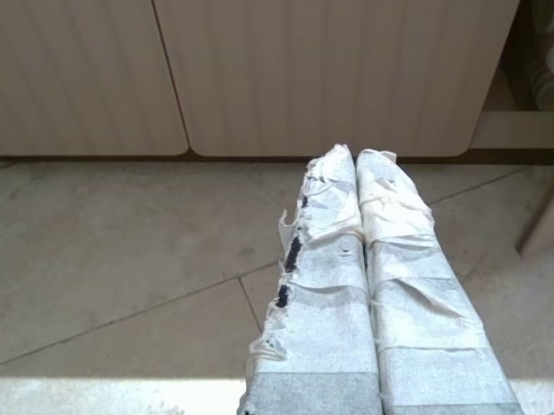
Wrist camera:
greater camera distance (the spot at (0,152), the spot at (447,97)): the spot at (0,152)
nearer the camera, the spot at (90,182) or the spot at (338,20): the spot at (338,20)
closer to camera (the spot at (436,164) vs the spot at (154,399)): the spot at (154,399)
spatial distance the spot at (154,399) to the spot at (338,20): 530 millimetres
distance from camera to the spot at (305,63): 745 millimetres
